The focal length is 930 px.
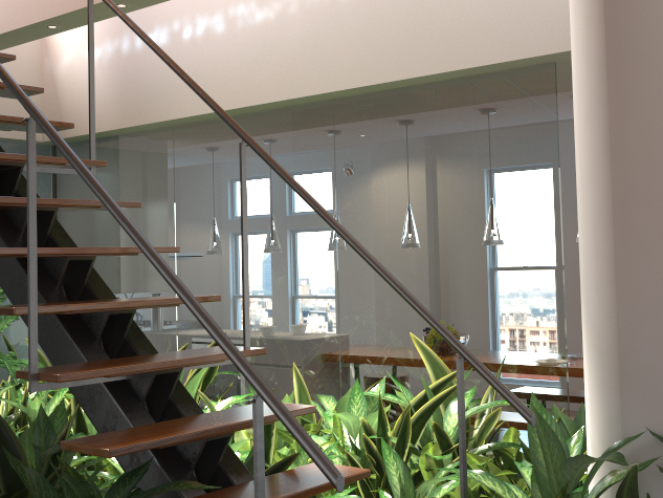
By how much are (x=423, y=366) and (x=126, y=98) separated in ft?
8.01

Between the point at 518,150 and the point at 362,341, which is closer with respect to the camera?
the point at 518,150

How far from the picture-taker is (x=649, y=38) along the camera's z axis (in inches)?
107

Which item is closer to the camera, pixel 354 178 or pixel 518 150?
pixel 518 150

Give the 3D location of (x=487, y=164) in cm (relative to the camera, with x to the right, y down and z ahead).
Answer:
(69, -37, 409)

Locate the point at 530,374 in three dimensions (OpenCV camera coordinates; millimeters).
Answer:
(845, 533, 3978)

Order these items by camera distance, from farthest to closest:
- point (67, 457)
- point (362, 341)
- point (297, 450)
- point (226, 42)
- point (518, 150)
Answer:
point (226, 42)
point (362, 341)
point (518, 150)
point (297, 450)
point (67, 457)

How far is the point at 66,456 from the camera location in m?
3.23

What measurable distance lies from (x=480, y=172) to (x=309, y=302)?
1170mm

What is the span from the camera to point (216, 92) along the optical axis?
4.96 m

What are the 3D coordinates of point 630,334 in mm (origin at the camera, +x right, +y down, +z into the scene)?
(866, 248, 2715)

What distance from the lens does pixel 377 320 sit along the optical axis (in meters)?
4.48

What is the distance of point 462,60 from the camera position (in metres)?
4.00

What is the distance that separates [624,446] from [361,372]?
76.7 inches

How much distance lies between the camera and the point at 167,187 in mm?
5430

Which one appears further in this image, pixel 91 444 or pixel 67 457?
pixel 67 457

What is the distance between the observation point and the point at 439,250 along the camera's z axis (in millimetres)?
4257

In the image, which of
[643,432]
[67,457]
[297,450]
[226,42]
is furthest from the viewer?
[226,42]

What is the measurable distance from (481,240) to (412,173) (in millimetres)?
482

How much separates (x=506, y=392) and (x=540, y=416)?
0.37m

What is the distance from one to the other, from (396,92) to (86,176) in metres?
2.40

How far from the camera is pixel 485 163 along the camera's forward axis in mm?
4103

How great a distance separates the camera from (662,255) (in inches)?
106
